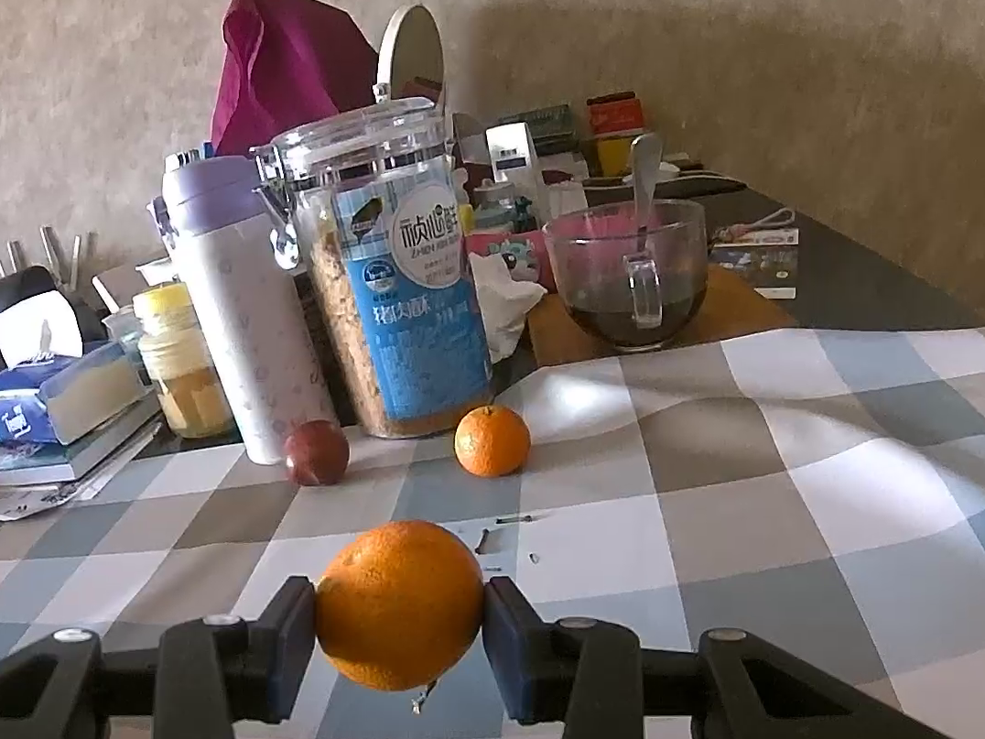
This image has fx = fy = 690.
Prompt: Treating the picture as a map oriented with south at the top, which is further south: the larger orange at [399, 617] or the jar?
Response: the jar

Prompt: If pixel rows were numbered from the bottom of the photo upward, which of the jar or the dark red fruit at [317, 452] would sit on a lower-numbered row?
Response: the dark red fruit

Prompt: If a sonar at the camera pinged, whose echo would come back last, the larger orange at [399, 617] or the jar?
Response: the jar

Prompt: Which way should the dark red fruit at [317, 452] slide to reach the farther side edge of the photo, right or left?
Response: right

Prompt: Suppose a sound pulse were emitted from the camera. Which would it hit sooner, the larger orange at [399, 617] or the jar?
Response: the larger orange

